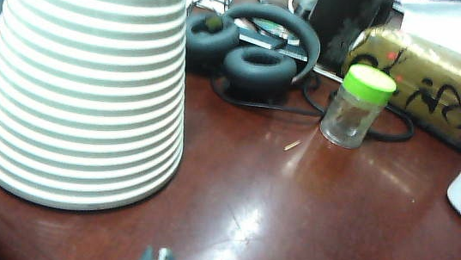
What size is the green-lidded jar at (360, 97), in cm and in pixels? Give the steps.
Physical span ~ 9.1 cm
Edge pixels: (333, 142), (378, 70)
Span in pixels = sqrt((378 - 333)**2 + (142 - 70)**2) = 85 px
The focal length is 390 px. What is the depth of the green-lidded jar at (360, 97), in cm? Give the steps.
Distance = focal length * physical span / span in pixels = 390 * 9.1 / 85 = 41.8 cm
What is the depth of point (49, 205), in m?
0.27
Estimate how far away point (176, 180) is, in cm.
32.3
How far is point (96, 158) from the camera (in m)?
0.26
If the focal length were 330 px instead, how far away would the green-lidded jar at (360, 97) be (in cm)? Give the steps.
Distance = focal length * physical span / span in pixels = 330 * 9.1 / 85 = 35.3 cm
